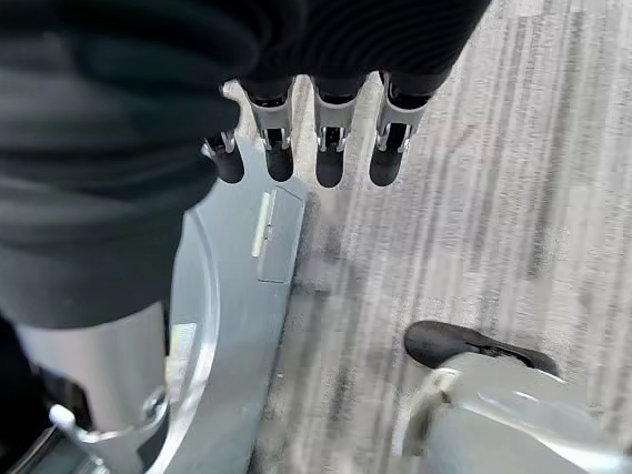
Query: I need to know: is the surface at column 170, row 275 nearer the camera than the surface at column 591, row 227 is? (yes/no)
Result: Yes
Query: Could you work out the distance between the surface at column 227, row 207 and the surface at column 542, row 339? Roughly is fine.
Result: 43 centimeters
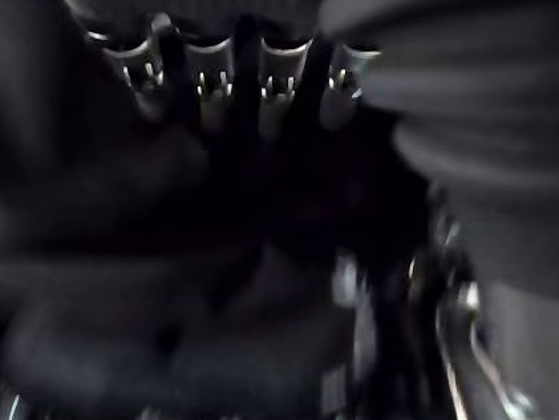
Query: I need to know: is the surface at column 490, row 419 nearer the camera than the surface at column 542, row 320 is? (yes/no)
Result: No
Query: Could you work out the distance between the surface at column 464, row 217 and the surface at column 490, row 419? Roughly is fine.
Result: 9 centimeters
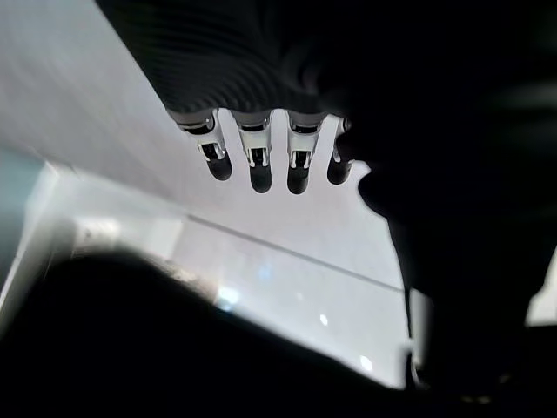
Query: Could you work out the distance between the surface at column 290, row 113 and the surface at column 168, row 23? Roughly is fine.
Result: 6 centimeters
